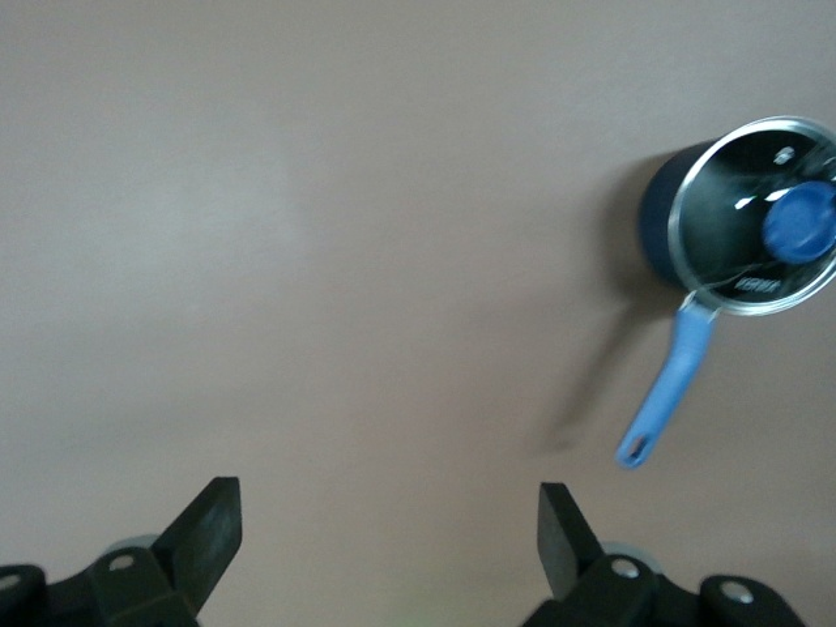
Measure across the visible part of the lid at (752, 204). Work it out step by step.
Physical span: about 16.6 cm
Edge pixels: (752, 123), (752, 314)
Span in the image = 314 - 123 = 191 px
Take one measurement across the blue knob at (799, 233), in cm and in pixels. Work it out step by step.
Physical span: about 6.2 cm
Edge pixels: (799, 184), (799, 263)
Span in the image = 263 - 184 = 79 px
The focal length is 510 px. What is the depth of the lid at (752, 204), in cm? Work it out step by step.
Distance from the camera = focal length * physical span / span in the image = 510 * 16.6 / 191 = 44.3 cm
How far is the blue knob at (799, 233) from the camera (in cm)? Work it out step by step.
Distance from the camera = focal length * physical span / span in the image = 510 * 6.2 / 79 = 40.0 cm
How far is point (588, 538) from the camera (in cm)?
11.7
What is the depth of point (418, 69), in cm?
49.6
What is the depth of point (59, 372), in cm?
55.9
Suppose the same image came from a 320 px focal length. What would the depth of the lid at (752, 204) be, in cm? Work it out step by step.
Distance from the camera = focal length * physical span / span in the image = 320 * 16.6 / 191 = 27.8 cm
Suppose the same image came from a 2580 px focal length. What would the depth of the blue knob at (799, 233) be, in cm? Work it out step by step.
Distance from the camera = focal length * physical span / span in the image = 2580 * 6.2 / 79 = 202.5 cm
